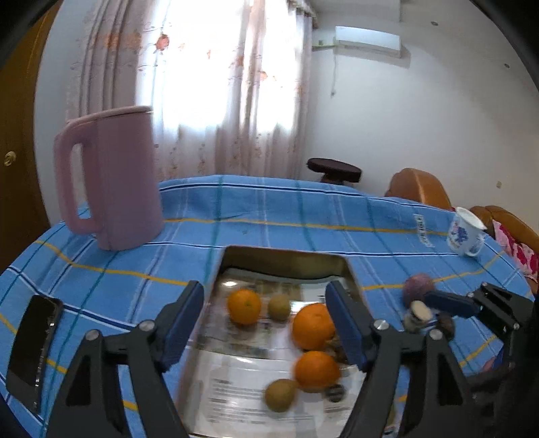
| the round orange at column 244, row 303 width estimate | 1.2 inches |
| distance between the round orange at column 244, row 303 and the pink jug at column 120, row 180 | 9.2 inches |
